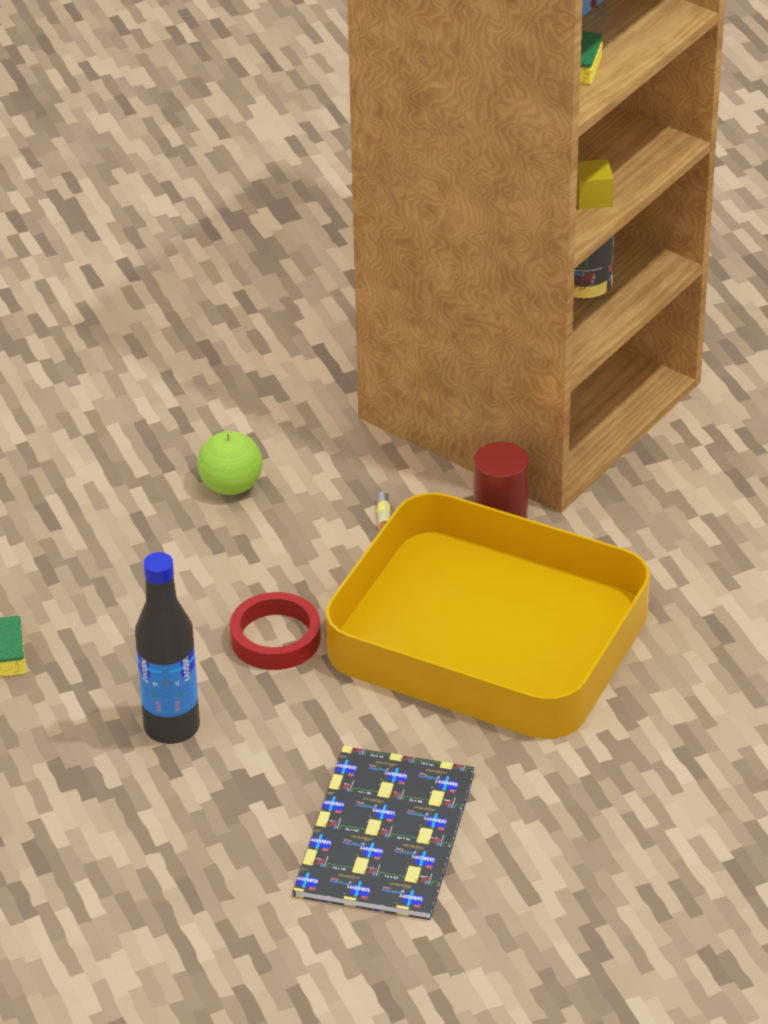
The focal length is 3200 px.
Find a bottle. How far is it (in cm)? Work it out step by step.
Location: (166, 657)
Edge pixels: (136, 650), (193, 645)
Size in the image = √((193 − 136)² + (650 − 645)²) = 57 px
Physical size ≈ 5.9 cm
Distance from the camera = focal length × physical size / size in the image = 3200 × 5.9 / 57 = 331.2 cm
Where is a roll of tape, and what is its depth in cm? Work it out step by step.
Location: (281, 653)
Edge pixels: (230, 631), (320, 631)
Size in the image = 320 − 230 = 90 px
Physical size ≈ 9.7 cm
Distance from the camera = focal length × physical size / size in the image = 3200 × 9.7 / 90 = 344.9 cm
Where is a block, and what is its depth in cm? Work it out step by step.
Location: (594, 184)
Edge pixels: (595, 160), (595, 207)
Size in the image = 207 − 160 = 47 px
Physical size ≈ 5.1 cm
Distance from the camera = focal length × physical size / size in the image = 3200 × 5.1 / 47 = 347.2 cm
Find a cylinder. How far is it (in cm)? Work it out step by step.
Location: (502, 478)
Edge pixels: (501, 442), (501, 510)
Size in the image = 510 − 442 = 68 px
Physical size ≈ 7.7 cm
Distance from the camera = focal length × physical size / size in the image = 3200 × 7.7 / 68 = 362.4 cm
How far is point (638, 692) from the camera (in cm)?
340.6
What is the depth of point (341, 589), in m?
3.450
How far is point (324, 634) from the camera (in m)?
3.481
